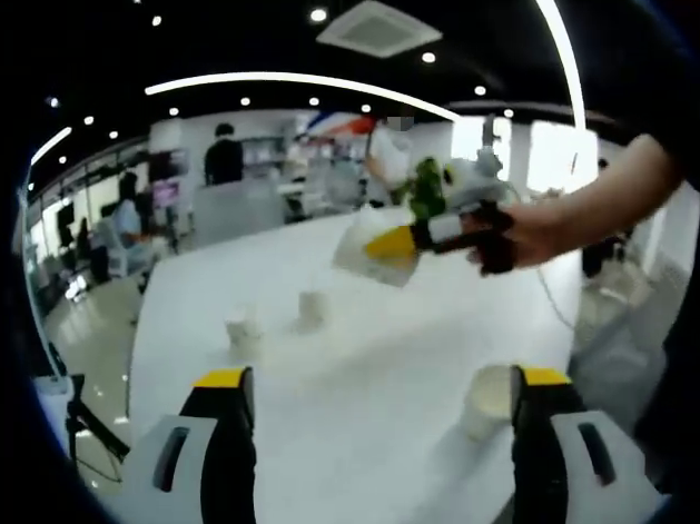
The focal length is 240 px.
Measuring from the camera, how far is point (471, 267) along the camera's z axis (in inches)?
25.70

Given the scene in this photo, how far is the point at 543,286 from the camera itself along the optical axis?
0.519 metres

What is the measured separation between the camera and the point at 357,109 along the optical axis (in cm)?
497.7

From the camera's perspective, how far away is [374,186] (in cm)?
163.4

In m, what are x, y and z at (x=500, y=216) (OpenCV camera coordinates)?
(0.157, -0.050, 0.211)

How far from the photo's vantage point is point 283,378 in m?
0.323

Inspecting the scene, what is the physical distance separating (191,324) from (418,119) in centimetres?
660.5

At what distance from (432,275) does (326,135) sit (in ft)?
16.842

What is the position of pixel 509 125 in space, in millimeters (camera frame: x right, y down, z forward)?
(3350, -3063, 3664)

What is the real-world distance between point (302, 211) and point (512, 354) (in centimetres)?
271.6

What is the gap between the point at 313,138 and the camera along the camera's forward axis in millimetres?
4654

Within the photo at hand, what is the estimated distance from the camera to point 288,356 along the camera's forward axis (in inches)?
14.52

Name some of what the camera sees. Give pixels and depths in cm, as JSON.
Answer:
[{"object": "small white paper cup", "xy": [486, 402], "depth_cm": 16.3}]

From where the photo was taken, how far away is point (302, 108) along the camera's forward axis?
14.298 ft

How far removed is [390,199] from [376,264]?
4.560ft

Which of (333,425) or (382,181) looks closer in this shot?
(333,425)

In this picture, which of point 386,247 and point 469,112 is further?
point 469,112
